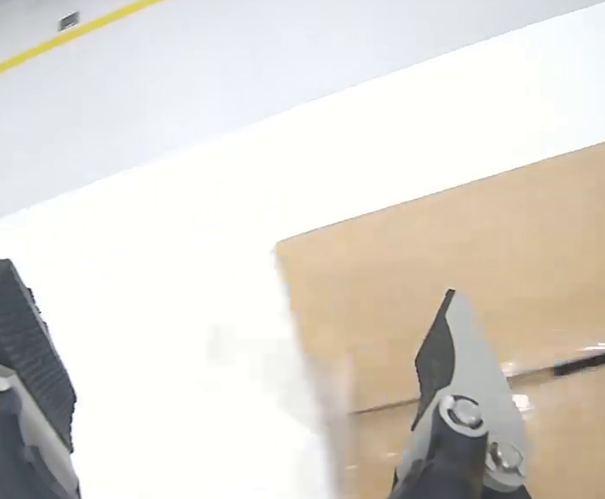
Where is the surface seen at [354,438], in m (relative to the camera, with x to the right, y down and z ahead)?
(0.027, 0.097, 0.215)

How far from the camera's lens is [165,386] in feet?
1.328

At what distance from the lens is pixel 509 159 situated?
0.483 metres

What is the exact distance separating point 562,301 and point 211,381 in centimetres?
30.0

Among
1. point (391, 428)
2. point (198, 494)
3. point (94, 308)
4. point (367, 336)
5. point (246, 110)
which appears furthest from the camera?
point (246, 110)

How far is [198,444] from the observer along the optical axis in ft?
1.227

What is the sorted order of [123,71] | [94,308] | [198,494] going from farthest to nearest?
[123,71]
[94,308]
[198,494]

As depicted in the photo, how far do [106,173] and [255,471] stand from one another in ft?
4.352

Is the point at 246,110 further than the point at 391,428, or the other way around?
the point at 246,110

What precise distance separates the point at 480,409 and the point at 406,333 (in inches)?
5.87

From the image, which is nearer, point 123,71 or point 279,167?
point 279,167

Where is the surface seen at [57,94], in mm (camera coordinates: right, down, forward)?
(-1062, -685, 1687)

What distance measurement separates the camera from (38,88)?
5.669 ft

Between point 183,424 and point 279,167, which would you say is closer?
point 183,424

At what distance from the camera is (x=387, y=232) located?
270 millimetres

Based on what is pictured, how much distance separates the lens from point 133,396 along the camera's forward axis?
40.3 cm

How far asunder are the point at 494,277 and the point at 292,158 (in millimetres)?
330

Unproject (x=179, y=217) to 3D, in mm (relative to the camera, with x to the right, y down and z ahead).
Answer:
(-152, -40, 508)

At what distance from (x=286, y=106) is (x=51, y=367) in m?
1.443

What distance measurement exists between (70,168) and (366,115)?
1314 millimetres

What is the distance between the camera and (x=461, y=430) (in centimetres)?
8.3

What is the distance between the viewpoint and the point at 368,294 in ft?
0.829

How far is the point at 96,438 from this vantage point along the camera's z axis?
1.263 feet
